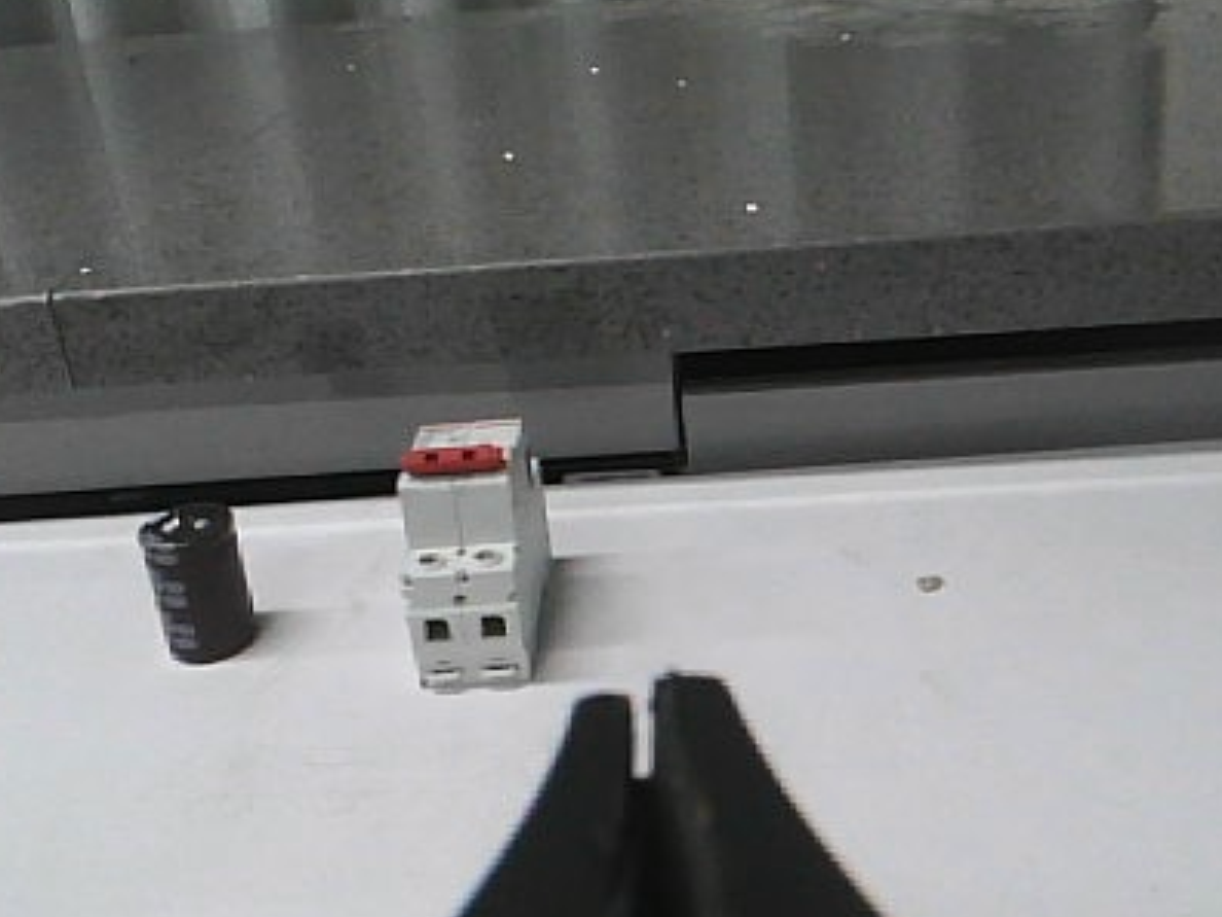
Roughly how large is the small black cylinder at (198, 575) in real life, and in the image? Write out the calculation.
True size ≈ 5.2 cm
Edge pixels: (179, 506), (221, 658)
Apparent size = √((221 − 179)² + (658 − 506)²) = 158 px
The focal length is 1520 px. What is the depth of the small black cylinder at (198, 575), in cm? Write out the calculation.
Depth = focal length × true size / apparent size = 1520 × 5.2 / 158 = 50.0 cm
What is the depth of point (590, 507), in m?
0.58
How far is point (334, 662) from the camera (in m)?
0.50
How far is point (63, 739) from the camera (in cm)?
47.7
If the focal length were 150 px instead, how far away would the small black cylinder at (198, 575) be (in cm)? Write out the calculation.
Depth = focal length × true size / apparent size = 150 × 5.2 / 158 = 4.9 cm
